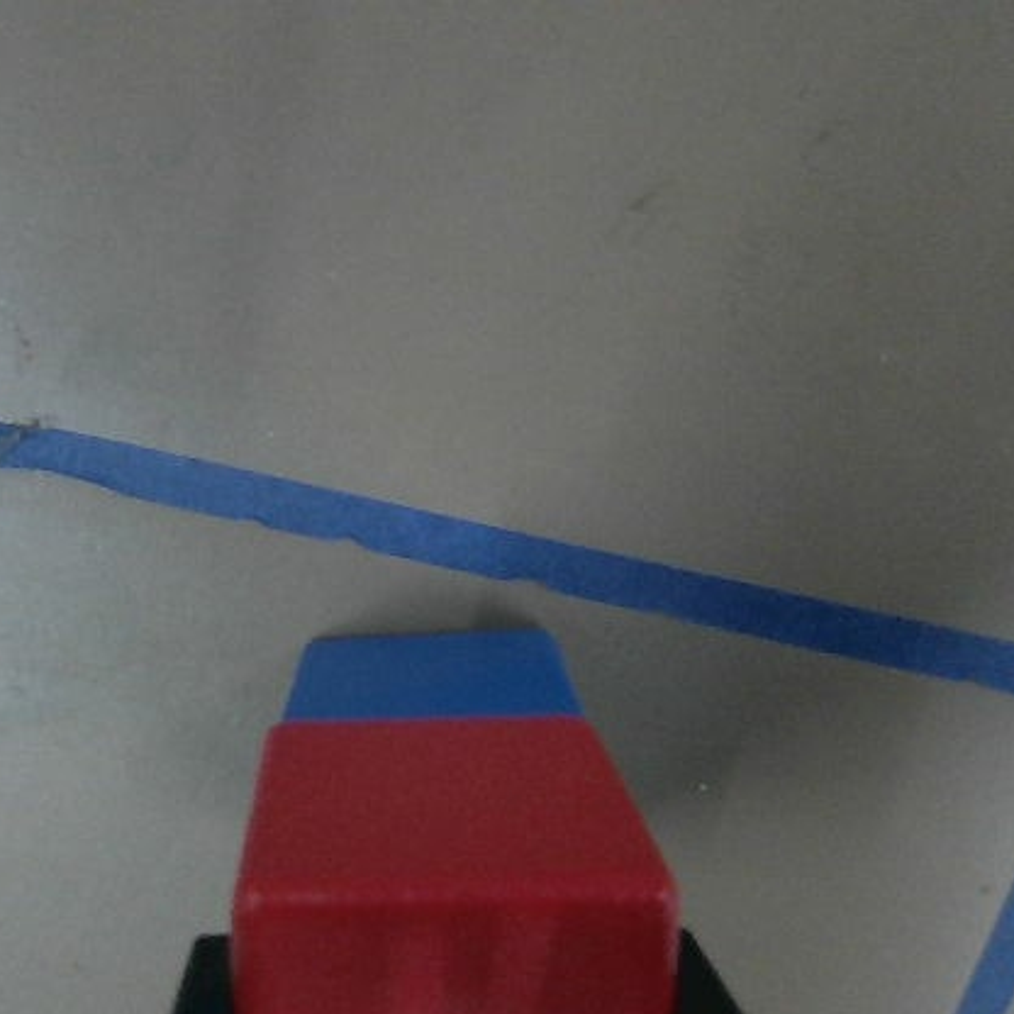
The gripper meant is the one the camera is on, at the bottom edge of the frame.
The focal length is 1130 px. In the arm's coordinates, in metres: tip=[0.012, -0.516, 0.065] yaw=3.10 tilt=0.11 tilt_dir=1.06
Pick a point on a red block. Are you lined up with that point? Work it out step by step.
Red block: at (452, 915)
Spot straight below the gripper: (439, 993)
Gap right in the image ≈ 0.002 m
Gap up in the image ≈ 0.027 m
Image right, in the arm's axes = (cos(yaw), sin(yaw)) = (cos(3.10), sin(3.10)) = (-0.999, 0.042)
Image up, in the arm's axes = (-sin(yaw), cos(yaw)) = (-0.042, -0.999)
Move = gap right × image right + gap up × image up = 0.002 × (-0.999, 0.042) + 0.027 × (-0.042, -0.999) = (-0.003, -0.027) m
New position = tip + move = (0.012, -0.516) + (-0.003, -0.027) = (0.009, -0.543) m
Distance to move = √((-0.003)² + (-0.027)²) = 0.027 m
Lined up (within 0.02 m)? 0.027 ≥ 0.02, so no
